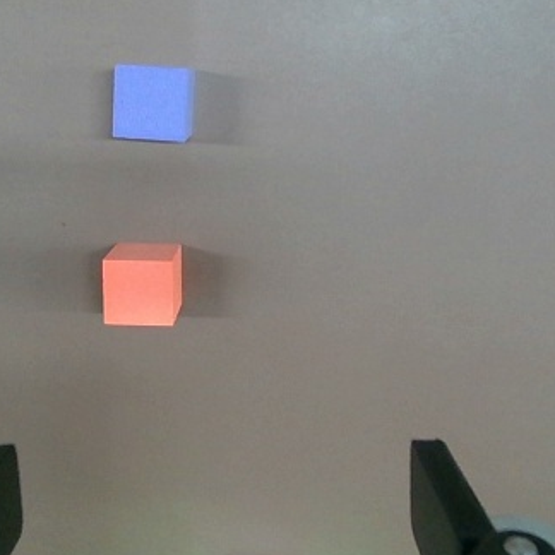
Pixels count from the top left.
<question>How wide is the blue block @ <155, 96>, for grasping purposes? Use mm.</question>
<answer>65 millimetres</answer>
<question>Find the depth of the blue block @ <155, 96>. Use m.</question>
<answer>0.545 metres</answer>
